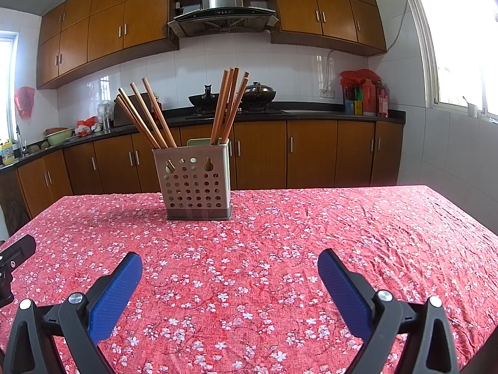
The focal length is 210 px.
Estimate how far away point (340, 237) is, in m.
0.304
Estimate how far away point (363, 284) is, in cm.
6.9
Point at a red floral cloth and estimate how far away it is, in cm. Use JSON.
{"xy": [230, 322], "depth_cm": 18.7}
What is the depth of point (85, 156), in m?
1.424
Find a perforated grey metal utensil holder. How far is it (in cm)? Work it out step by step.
Pixel: (193, 173)
Edge pixels: (159, 181), (229, 178)
Apparent size = √((229 - 159)² + (181 - 178)²) = 70 px
True size ≈ 12.6 cm
Depth = focal length · true size / apparent size = 210 · 12.6 / 70 = 37.8 cm
